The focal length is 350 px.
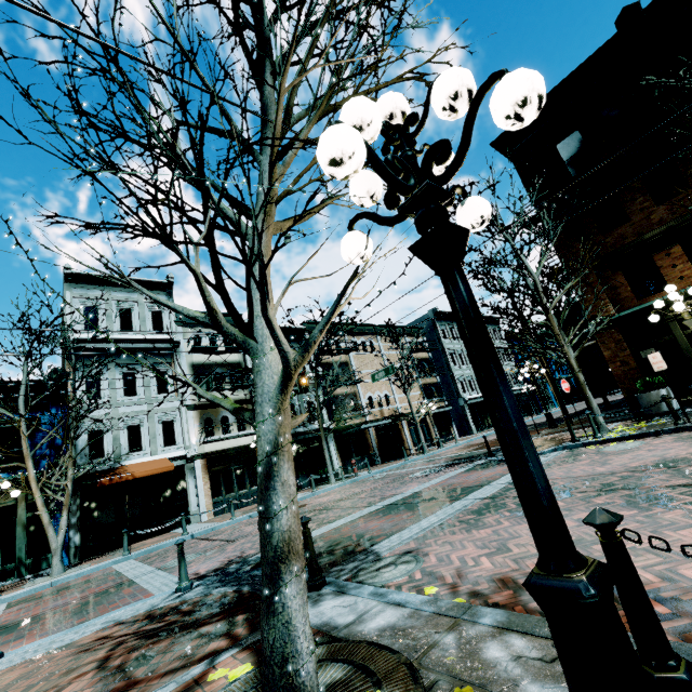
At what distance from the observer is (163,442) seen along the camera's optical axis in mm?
18578

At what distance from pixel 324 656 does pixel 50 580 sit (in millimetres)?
13667

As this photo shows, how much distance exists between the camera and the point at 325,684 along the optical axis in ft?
8.39

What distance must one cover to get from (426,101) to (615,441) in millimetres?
11896

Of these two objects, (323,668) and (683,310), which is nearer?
(323,668)

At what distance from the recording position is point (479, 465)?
42.0 feet

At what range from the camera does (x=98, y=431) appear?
1705cm

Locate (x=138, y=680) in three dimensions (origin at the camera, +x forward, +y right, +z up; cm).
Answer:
(340, -204, -329)

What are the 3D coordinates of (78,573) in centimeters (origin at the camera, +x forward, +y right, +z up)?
(1134, -877, -746)

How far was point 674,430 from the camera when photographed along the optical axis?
30.5 ft

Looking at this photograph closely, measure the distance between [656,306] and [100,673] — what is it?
13964 millimetres

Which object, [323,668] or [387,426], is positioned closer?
[323,668]

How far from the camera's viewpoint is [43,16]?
2.44m

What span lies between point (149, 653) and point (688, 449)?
1007 cm

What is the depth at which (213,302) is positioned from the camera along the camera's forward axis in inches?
115

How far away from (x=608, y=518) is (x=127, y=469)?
752 inches

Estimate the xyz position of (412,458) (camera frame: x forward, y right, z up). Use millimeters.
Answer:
(22656, 4354, -7399)

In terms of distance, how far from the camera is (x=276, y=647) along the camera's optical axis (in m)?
2.31

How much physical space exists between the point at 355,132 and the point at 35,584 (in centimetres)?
1652

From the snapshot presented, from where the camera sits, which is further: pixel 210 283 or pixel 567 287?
pixel 567 287

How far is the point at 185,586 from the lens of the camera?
642cm

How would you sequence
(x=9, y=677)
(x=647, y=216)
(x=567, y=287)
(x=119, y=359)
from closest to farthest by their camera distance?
(x=9, y=677), (x=567, y=287), (x=647, y=216), (x=119, y=359)

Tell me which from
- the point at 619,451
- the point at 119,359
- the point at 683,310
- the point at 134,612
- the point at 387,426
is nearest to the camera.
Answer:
the point at 134,612
